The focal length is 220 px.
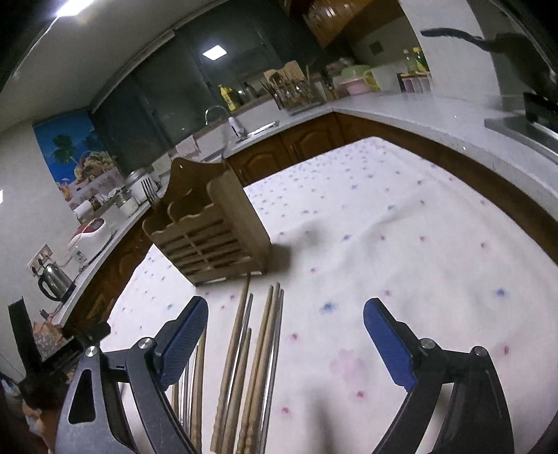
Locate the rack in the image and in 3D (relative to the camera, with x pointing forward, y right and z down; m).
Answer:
[212, 234], at (0.254, -0.087, -0.007)

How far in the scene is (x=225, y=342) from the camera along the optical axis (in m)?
0.22

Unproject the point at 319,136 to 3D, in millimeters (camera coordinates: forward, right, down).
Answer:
(1171, 211, -613)

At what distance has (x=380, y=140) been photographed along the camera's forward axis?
0.47 metres

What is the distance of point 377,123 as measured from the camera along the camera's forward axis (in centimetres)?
57.5

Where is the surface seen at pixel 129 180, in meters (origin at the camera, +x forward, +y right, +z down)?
(1.492, -1.359, -0.519)

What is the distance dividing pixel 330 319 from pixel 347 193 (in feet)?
0.74

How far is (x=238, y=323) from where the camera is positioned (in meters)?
0.23

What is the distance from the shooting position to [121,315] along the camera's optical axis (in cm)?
36.8

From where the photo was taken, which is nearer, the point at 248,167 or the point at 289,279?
the point at 289,279

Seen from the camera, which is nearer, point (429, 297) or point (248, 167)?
point (429, 297)

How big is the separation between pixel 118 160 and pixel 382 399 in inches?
109.26

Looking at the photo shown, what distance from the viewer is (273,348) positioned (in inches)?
7.51

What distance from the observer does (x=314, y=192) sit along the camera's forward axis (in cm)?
40.0

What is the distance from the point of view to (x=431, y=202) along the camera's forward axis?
0.23m

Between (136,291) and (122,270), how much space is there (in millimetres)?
826

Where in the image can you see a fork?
(150,191)

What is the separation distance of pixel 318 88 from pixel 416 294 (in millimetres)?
1676

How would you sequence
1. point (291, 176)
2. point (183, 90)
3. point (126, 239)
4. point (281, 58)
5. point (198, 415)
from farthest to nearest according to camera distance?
point (183, 90), point (281, 58), point (126, 239), point (291, 176), point (198, 415)
